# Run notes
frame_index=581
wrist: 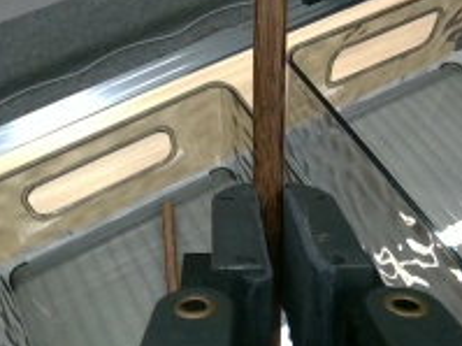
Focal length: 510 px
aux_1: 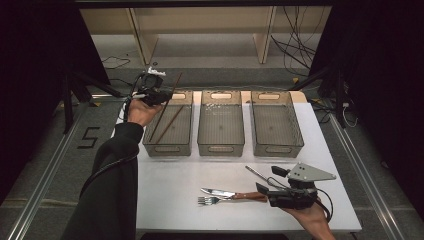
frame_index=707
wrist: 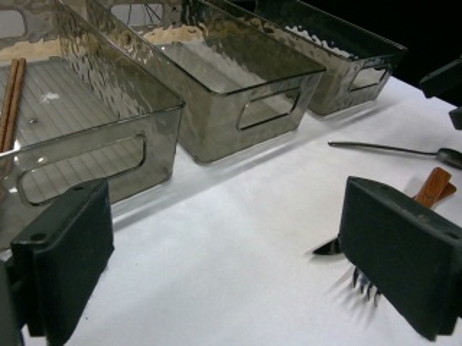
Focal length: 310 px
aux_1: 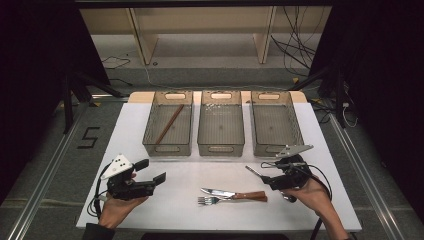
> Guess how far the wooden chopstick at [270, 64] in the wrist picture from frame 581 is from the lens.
Roughly 0.094 metres
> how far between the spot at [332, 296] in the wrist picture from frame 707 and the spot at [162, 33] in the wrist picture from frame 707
Roughly 0.424 metres
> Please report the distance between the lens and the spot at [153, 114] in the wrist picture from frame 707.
Roughly 0.205 metres
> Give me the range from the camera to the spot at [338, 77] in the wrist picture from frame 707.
Roughly 0.373 metres
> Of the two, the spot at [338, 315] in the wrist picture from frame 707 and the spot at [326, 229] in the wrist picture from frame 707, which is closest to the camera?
The spot at [338, 315] in the wrist picture from frame 707
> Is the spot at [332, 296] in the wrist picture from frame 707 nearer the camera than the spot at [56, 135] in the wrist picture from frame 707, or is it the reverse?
The spot at [332, 296] in the wrist picture from frame 707
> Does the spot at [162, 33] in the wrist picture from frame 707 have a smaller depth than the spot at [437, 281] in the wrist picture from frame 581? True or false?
False
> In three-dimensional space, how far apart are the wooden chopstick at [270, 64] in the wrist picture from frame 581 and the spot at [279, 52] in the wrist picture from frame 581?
Roughly 0.003 metres
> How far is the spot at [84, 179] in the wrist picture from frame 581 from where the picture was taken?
Roughly 0.276 metres
